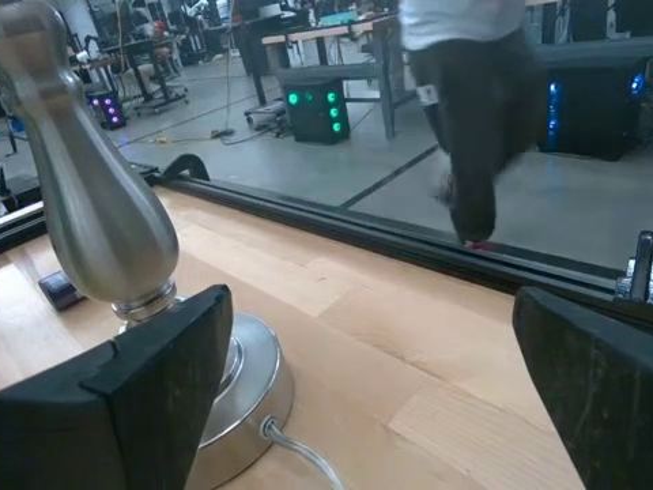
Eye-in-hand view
> How far does the camera sit from point x=616, y=91 in cm?
~191.3 cm
> Estimate the camera's range to point x=472, y=336. I need it in cm.
~30.0 cm
> Which object lies further away from the lens, point x=559, y=124 or point x=57, y=29?
point x=559, y=124
> How far off is point x=342, y=433 from whoever took this picture in cm?
~25.8 cm
